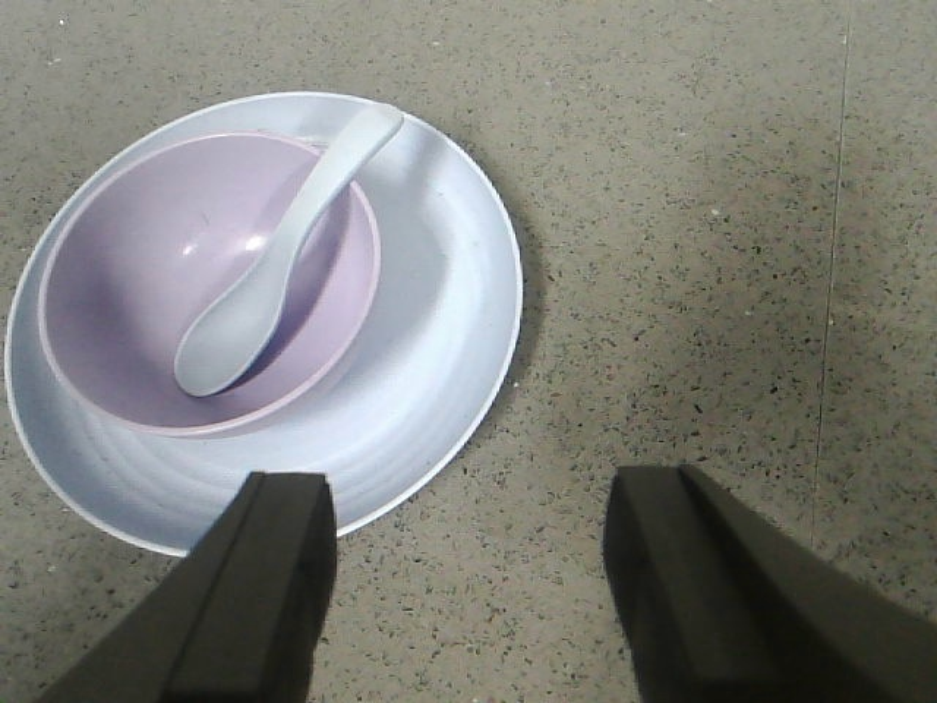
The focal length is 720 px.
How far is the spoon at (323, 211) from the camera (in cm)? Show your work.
True size ≈ 15.0 cm
Edge pixels: (186, 390), (400, 112)
Size in pixels = √((400 - 186)² + (390 - 112)²) = 351 px
Depth = focal length × true size / size in pixels = 720 × 15.0 / 351 = 30.8 cm
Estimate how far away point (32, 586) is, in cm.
30.0
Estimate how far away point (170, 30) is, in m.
0.44
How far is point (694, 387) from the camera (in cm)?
31.7
